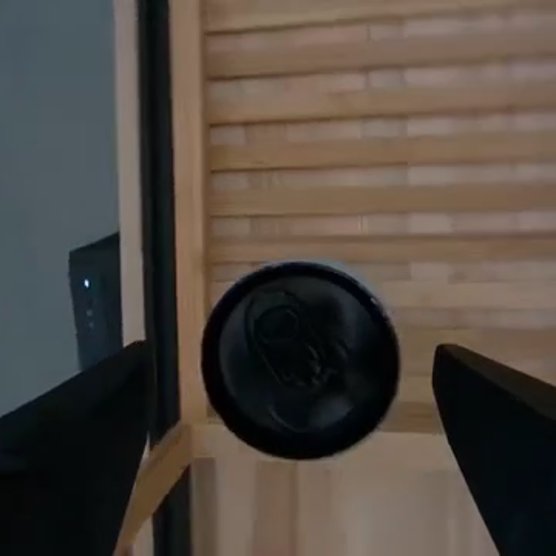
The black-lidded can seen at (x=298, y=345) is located 2.7 cm from the end effector's fingertips.
